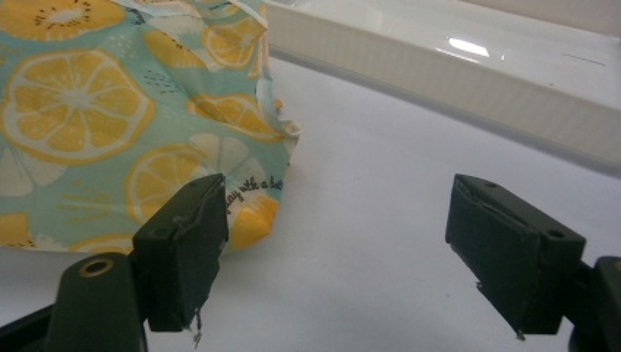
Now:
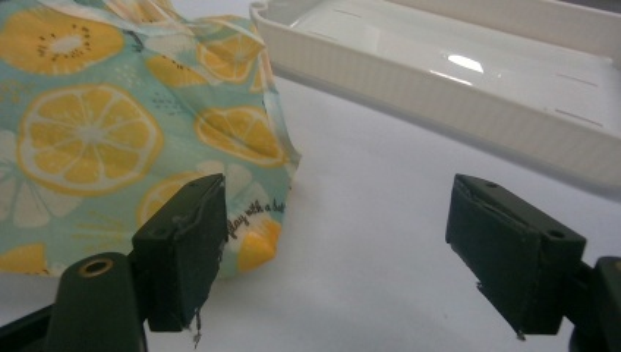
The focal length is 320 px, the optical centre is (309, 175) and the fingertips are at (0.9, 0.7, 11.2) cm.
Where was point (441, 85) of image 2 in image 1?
[444, 63]
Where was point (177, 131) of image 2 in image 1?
[170, 101]
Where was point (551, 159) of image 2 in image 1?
[556, 137]
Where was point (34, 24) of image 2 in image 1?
out of view
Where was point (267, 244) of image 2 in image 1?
[262, 220]
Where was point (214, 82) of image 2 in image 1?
[212, 67]
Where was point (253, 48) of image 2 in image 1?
[259, 31]
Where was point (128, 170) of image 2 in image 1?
[115, 139]
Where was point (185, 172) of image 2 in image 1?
[177, 144]
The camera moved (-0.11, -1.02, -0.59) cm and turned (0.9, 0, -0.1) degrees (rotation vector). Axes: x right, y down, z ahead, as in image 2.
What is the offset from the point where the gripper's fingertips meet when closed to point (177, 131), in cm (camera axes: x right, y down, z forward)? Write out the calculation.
In image 1: (170, 101)
Lens distortion: small
Corrected for the turn = (170, 101) rotated by (-0.9, 0, 0.1) degrees = (171, 106)
Disparity in y = 106 − 131 = -25 px
Pixels from centre = 106 − 175 = -69 px
Depth = (focal length × move down − pixels from centre × move ahead) / disparity = (320 × (-1.02) − (-69) × (-0.59)) / (-25) = (-326.4 − 40.71) / (-25) = -367.11 / (-25) = 14.7 cm
Right of the camera = (x − centre x) × depth / focal length = (177 − 309) × 14.7 / 320 = -6.1 cm
Down from the camera = (y − centre y) × depth / focal length = (131 − 175) × 14.7 / 320 = -2.0 cm
Offset = (right, down, depth) − fingertips = (-6.1, -2.0, 14.7) − (0.9, 0.7, 11.2) = (-7.0, -2.7, 3.5) cm
Between the fingers? no
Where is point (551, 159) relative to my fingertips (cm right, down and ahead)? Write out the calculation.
In image 1: (556, 137)
Lens distortion: small
Corrected for the turn = (556, 137) rotated by (-0.9, 0, 0.1) degrees = (556, 143)
Disparity in y = 143 − 159 = -16 px
Pixels from centre = 143 − 175 = -32 px
Depth = (focal length × move down − pixels from centre × move ahead) / disparity = (320 × (-1.02) − (-32) × (-0.59)) / (-16) = (-326.4 − 18.88) / (-16) = -345.28 / (-16) = 21.6 cm
Right of the camera ≈ 16.5 cm
Down from the camera ≈ -1.1 cm
Offset = (right, down, depth) − fingertips = (16.5, -1.1, 21.6) − (0.9, 0.7, 11.2) = (15.6, -1.8, 10.4) cm
Between the fingers? no
